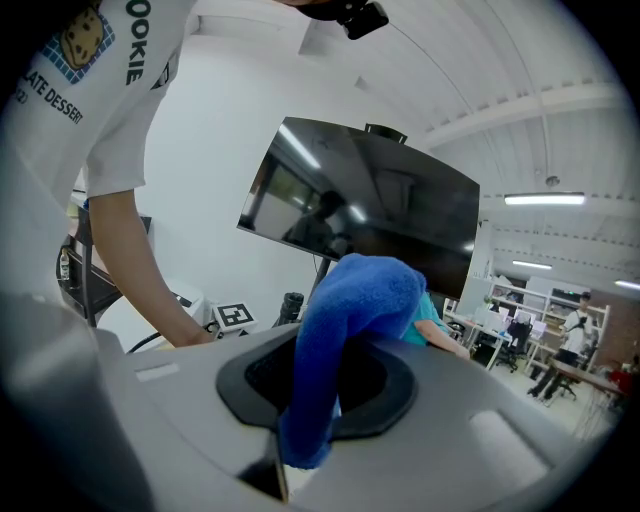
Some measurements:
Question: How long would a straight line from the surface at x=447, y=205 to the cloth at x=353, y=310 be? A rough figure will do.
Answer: 35 in.

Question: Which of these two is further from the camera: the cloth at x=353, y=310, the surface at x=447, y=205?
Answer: The surface at x=447, y=205.

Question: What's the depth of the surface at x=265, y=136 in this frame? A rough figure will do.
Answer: 41 in.

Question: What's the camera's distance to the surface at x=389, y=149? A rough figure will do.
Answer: 26 in.

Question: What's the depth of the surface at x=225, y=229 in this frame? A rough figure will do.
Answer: 39 in.

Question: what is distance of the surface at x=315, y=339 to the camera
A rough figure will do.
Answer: 3 in.

